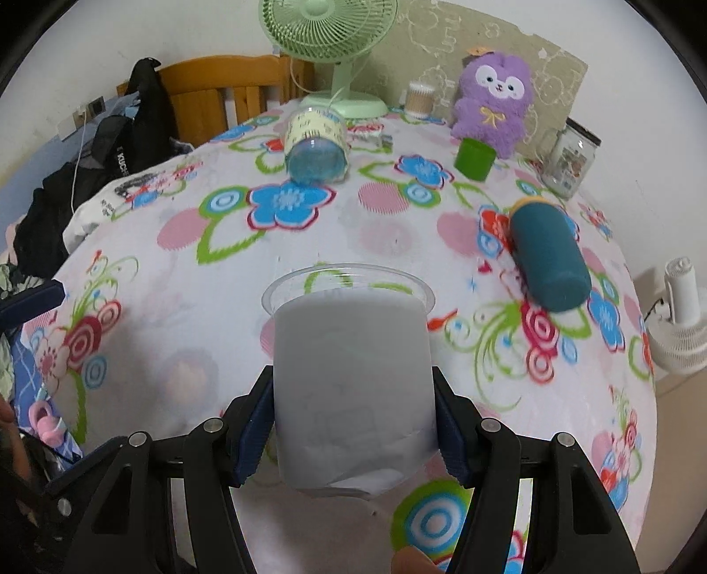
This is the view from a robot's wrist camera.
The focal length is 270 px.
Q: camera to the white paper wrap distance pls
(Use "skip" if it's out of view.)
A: 8.1 centimetres
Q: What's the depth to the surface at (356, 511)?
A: 11.2 centimetres
